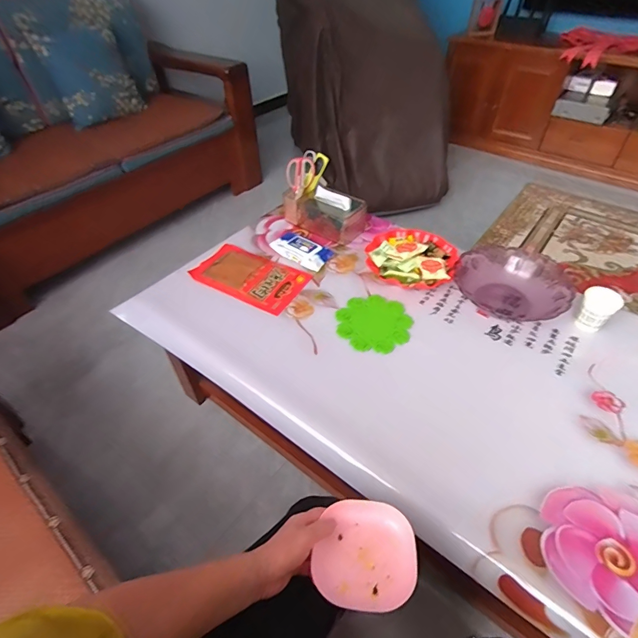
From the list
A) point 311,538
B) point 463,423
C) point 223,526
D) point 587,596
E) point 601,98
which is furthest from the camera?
point 601,98

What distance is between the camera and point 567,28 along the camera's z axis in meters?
2.116

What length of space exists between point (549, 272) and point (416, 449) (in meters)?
0.529

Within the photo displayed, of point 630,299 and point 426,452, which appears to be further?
point 630,299

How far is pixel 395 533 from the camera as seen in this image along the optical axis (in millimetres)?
508

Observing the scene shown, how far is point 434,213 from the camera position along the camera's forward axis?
1932 mm

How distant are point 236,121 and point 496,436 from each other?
69.49 inches

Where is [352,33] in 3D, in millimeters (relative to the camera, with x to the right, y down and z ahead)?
(136, -1181, 1602)

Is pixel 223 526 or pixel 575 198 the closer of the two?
pixel 223 526

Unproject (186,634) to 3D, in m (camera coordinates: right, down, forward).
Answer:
(-0.133, 0.315, 0.387)

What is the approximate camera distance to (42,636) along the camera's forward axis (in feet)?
0.910

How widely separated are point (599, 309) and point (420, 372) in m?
0.406

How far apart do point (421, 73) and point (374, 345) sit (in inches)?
56.86

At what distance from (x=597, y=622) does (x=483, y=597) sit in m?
0.368

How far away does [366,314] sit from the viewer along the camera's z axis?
89.0cm

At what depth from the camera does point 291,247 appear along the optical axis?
1.037 meters

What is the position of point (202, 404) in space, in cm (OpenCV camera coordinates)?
(-36.4, 26.6, 120.9)

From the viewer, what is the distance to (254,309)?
0.919 m

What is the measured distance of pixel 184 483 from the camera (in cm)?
112.9

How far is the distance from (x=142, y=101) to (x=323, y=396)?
1837 mm

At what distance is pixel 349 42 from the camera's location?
1.624 metres

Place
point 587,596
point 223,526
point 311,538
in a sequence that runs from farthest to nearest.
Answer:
point 223,526 > point 587,596 > point 311,538

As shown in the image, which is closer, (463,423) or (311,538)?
(311,538)
